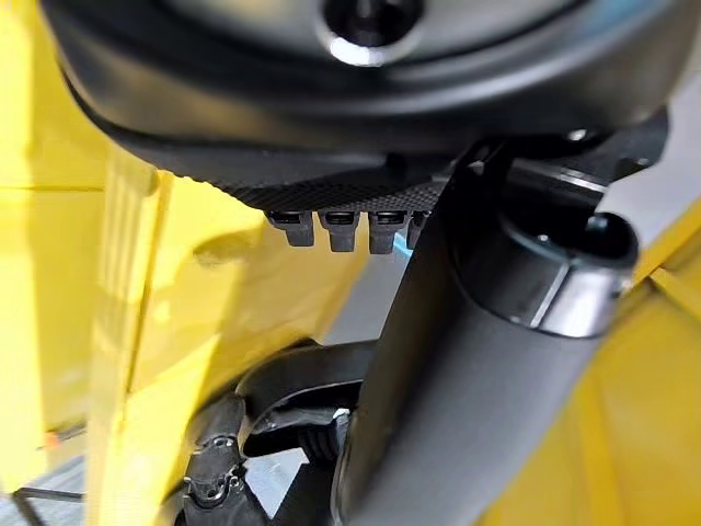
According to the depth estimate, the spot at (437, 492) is sixty-eight millimetres from the camera.
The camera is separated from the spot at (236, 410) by two hundred seventeen millimetres.
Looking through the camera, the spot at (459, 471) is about sixty-four millimetres away.
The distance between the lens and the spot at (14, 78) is four hundred eleven millimetres.
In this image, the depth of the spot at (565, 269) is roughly forty-four millimetres.
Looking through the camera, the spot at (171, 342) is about three hundred fifty-one millimetres away.
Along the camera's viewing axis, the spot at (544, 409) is fifty-four millimetres out.
